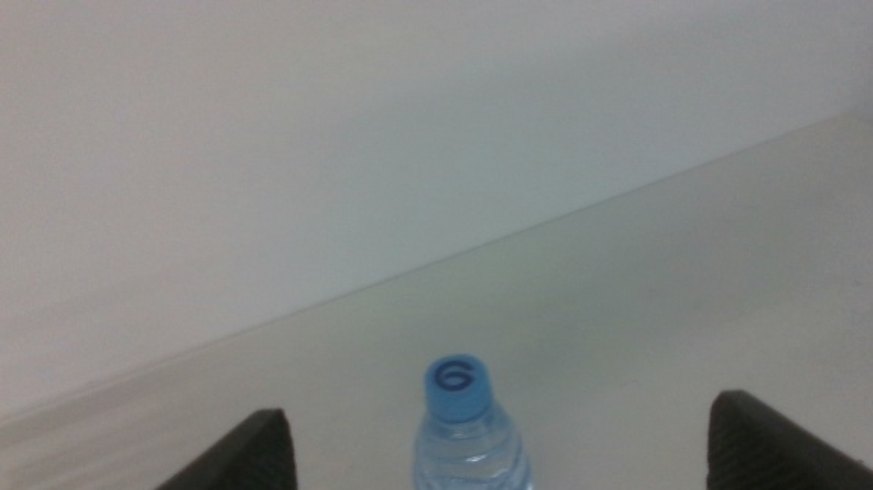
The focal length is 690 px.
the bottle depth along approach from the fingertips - 17 cm
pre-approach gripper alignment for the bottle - left by 1 cm, down by 13 cm
